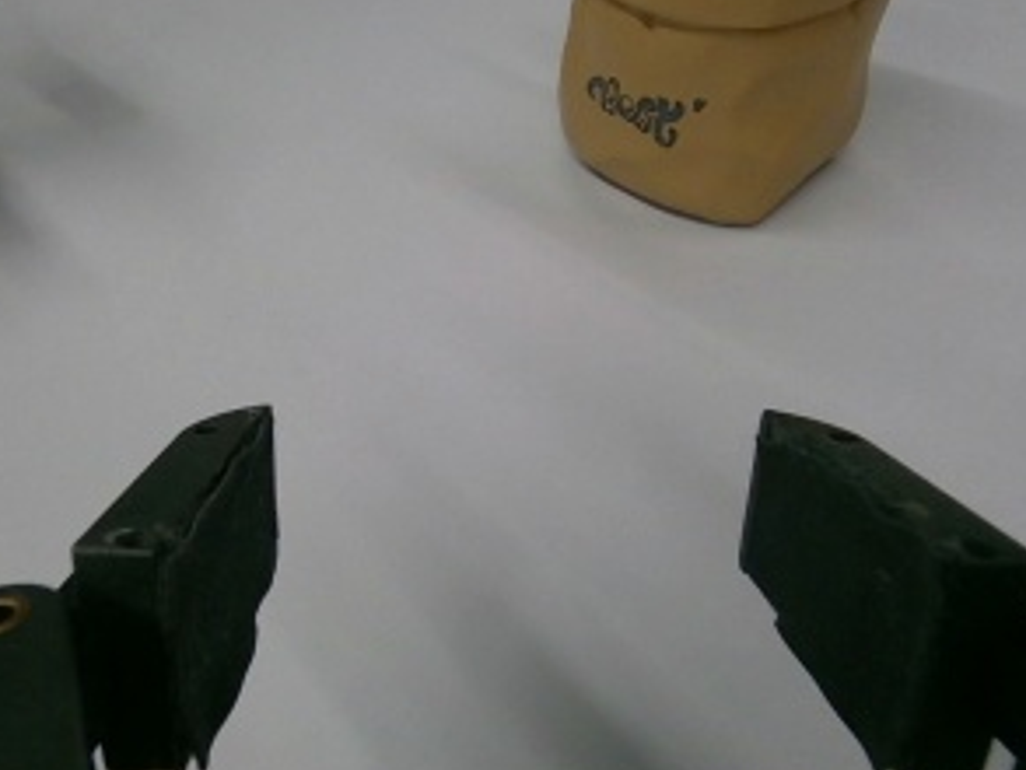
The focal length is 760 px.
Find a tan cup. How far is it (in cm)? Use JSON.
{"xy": [712, 64], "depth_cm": 18.1}
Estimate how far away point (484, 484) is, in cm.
18.0
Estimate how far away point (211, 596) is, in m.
0.07
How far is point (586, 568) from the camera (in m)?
0.16
